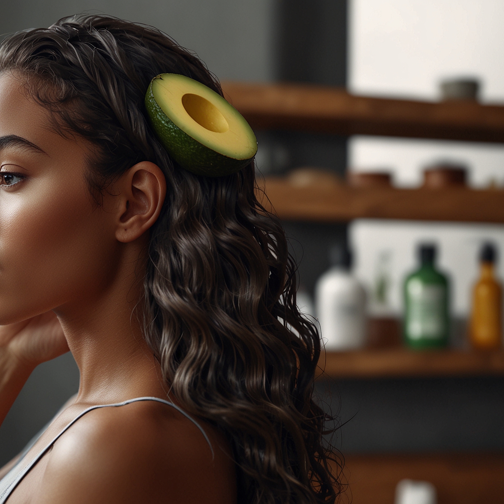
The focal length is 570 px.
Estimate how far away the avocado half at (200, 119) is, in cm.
53.8
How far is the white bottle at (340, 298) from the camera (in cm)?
146.9
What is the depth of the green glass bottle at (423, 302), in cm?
148.7
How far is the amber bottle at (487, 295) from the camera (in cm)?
155.4
